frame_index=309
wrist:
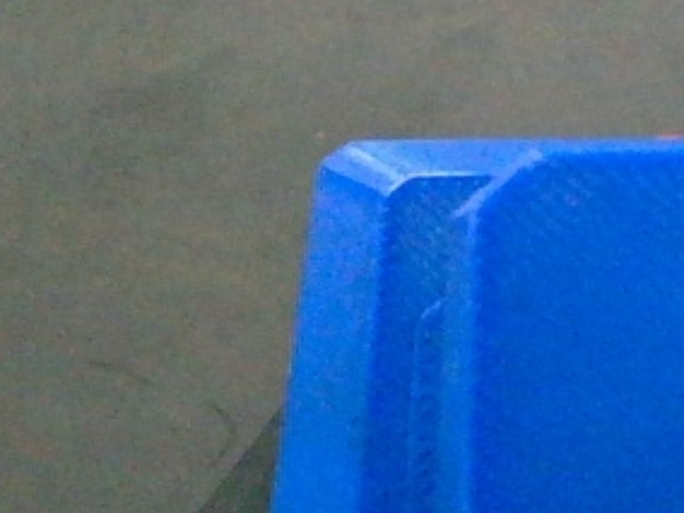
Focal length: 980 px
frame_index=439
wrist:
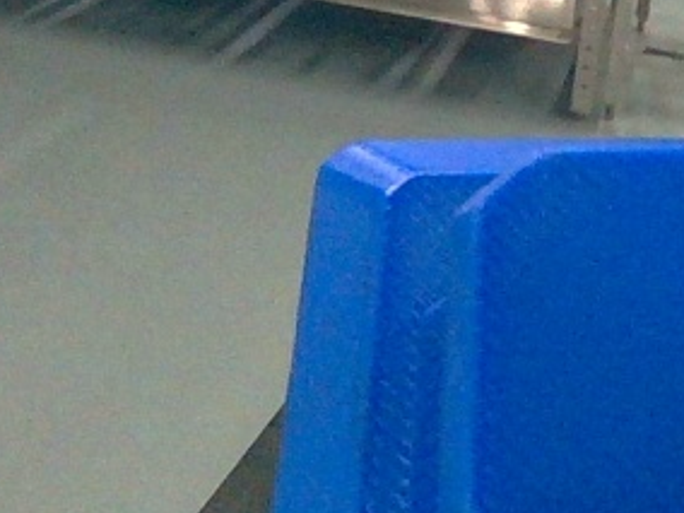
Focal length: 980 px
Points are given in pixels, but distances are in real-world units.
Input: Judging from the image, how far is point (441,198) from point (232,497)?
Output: 0.029 metres.
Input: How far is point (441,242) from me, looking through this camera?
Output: 0.066 metres.
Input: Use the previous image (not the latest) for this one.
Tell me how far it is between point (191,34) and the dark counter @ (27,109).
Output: 0.162 metres.
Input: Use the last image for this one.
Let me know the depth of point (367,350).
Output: 0.068 metres.
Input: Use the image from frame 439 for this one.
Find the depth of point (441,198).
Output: 0.067 metres.
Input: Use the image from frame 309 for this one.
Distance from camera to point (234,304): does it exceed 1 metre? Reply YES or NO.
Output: NO.
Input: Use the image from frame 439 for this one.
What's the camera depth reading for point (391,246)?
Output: 0.067 metres.
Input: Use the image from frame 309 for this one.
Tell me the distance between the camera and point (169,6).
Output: 0.896 metres.
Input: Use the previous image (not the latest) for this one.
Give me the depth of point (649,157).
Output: 0.065 metres.
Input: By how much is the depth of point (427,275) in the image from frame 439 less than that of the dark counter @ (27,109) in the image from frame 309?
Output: 0.681 metres.
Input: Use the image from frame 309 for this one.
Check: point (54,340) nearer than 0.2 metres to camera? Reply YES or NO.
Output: NO.
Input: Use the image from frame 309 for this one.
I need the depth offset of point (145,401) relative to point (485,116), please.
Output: -0.233 metres.
